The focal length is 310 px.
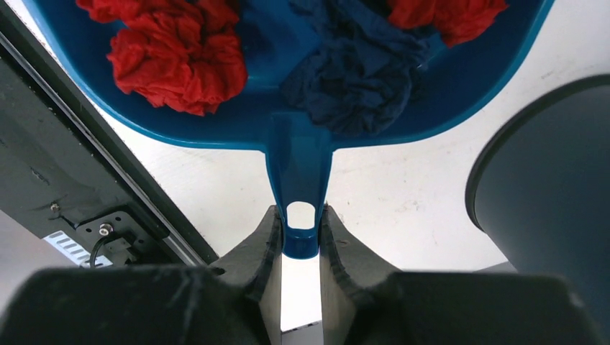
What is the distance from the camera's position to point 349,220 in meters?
0.389

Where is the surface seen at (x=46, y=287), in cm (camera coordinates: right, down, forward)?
(-2.7, 1.2, 3.3)

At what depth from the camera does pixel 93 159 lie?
0.316m

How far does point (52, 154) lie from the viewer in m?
0.308

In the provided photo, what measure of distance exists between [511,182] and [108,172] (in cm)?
41.7

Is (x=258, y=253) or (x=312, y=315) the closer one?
(x=258, y=253)

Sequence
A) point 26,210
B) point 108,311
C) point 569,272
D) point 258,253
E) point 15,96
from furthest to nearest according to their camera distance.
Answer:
point 26,210, point 15,96, point 569,272, point 258,253, point 108,311

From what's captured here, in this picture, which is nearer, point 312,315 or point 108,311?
point 108,311

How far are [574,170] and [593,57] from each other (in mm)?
129

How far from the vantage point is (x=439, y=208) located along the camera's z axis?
393 millimetres

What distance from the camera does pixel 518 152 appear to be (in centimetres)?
31.2

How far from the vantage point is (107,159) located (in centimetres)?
32.2

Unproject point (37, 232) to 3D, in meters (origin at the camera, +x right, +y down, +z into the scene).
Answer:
(-0.306, 0.070, 0.358)

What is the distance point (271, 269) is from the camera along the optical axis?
77 mm

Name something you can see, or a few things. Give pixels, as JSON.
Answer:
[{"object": "dark blue scrap", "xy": [360, 69]}, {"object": "blue dustpan", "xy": [308, 129]}]

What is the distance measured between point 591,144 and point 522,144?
56 mm

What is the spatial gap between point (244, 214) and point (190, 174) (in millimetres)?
79

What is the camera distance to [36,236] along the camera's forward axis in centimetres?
36.2
